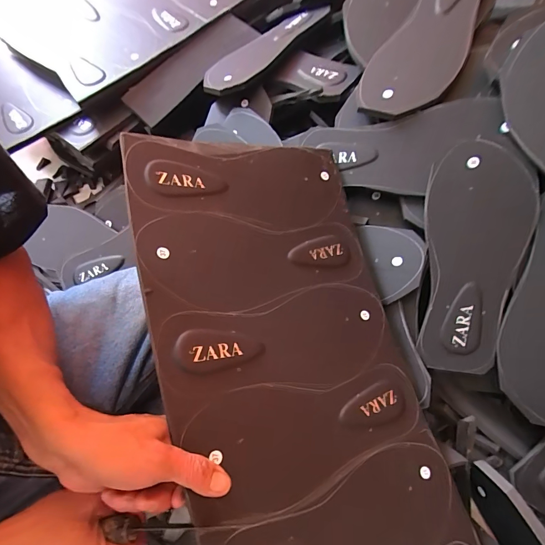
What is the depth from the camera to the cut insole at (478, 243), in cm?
36.3
